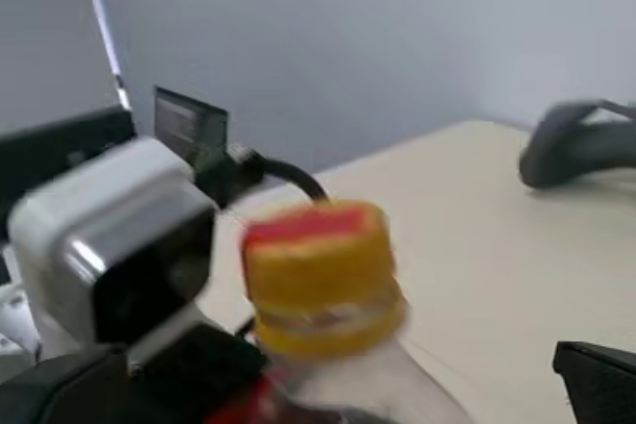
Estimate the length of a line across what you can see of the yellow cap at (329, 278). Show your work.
True size ≈ 2.9 cm
Edge pixels: (249, 296), (393, 264)
Size in pixels = √((393 − 249)² + (296 − 264)²) = 148 px
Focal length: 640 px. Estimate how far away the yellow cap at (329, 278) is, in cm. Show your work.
Distance from the camera = focal length × true size / size in pixels = 640 × 2.9 / 148 = 12.5 cm
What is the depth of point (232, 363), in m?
0.190
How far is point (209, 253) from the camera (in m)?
0.181
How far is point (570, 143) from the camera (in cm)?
58.8
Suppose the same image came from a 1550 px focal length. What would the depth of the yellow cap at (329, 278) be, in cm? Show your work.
Distance from the camera = focal length × true size / size in pixels = 1550 × 2.9 / 148 = 30.4 cm
